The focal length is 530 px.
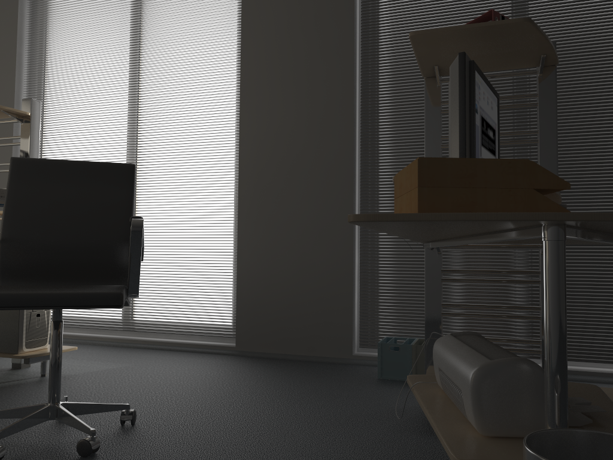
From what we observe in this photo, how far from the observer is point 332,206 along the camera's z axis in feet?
11.1

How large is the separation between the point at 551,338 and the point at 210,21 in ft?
11.5

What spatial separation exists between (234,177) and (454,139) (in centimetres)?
220

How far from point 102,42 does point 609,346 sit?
4.05 m

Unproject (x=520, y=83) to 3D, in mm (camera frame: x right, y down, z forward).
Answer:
(1261, -863, 3129)

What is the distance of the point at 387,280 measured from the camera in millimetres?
3310

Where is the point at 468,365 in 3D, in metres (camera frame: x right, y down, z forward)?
(0.35, 0.29, 1.16)

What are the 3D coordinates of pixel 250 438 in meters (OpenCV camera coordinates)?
(-0.20, 0.75, 1.90)

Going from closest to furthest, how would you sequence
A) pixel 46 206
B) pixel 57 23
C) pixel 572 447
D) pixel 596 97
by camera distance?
pixel 572 447 → pixel 46 206 → pixel 596 97 → pixel 57 23

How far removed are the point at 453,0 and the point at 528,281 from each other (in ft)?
6.38

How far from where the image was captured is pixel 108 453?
174 centimetres

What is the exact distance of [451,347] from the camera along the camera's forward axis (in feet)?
4.45

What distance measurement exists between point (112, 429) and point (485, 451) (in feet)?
4.84

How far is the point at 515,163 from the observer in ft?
3.47

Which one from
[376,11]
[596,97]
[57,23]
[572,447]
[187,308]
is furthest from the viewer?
[57,23]

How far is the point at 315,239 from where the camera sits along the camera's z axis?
3.40 metres

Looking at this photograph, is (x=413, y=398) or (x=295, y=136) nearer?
(x=413, y=398)

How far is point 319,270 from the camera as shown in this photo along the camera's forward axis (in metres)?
3.38

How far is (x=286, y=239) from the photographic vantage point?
347cm

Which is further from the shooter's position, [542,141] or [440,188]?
[542,141]

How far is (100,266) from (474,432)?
1570 mm

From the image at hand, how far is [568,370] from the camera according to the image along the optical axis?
290cm

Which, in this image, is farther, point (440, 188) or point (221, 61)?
point (221, 61)
